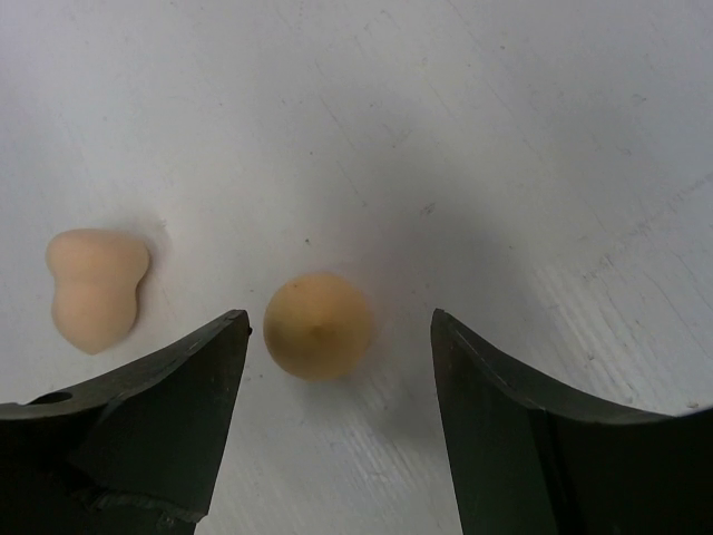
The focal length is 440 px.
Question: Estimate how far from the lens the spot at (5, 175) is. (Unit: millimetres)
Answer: Roughly 238 mm from the viewpoint.

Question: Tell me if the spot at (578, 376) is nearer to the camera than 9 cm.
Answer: No

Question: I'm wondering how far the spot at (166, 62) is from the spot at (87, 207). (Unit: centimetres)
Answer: About 8.3 cm, straight-line.

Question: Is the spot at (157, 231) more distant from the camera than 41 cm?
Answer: No

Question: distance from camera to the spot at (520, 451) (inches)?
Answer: Around 2.8 in.

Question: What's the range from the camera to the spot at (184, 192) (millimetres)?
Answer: 203 mm or so.

